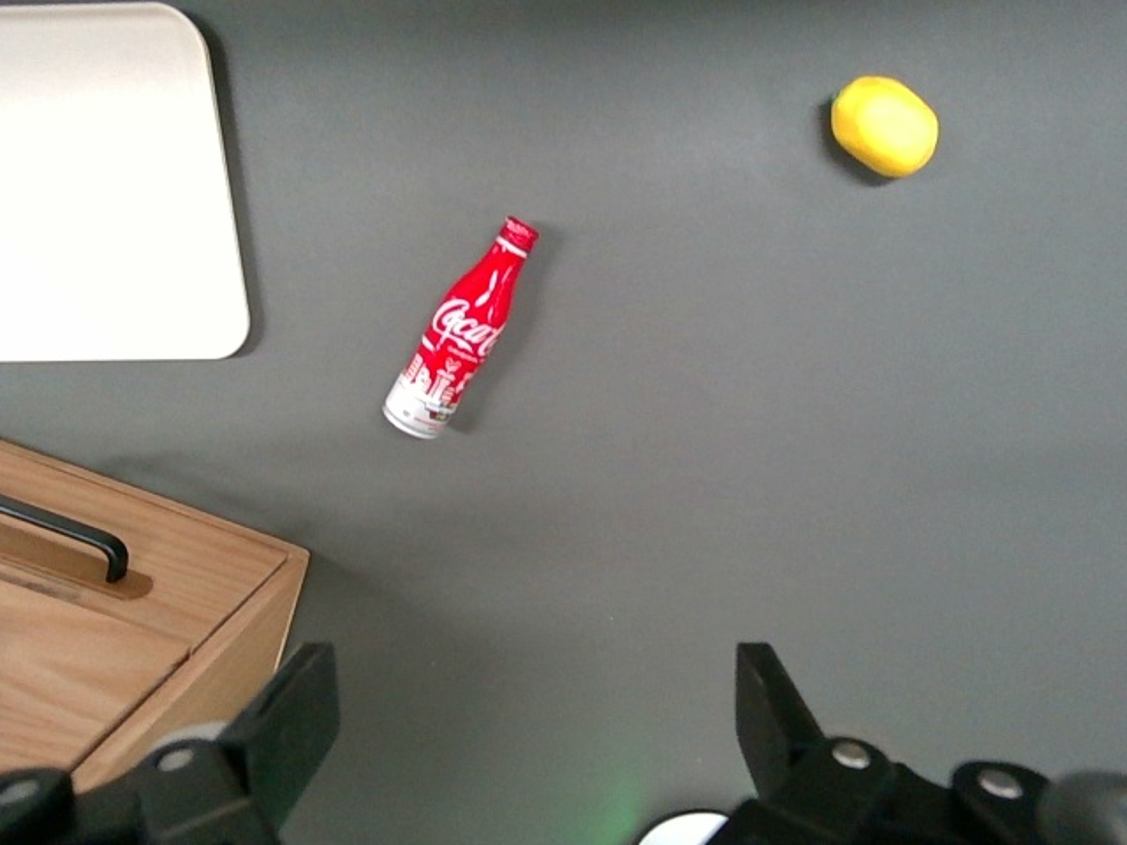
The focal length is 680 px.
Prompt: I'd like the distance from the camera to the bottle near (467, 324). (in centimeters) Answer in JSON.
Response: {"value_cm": 50.7}

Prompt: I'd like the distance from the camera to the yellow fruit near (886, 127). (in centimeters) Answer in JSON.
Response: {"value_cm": 47.1}

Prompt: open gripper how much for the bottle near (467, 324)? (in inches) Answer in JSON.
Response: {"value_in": 1.9}

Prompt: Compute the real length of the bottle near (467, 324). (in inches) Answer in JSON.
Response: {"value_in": 7.4}

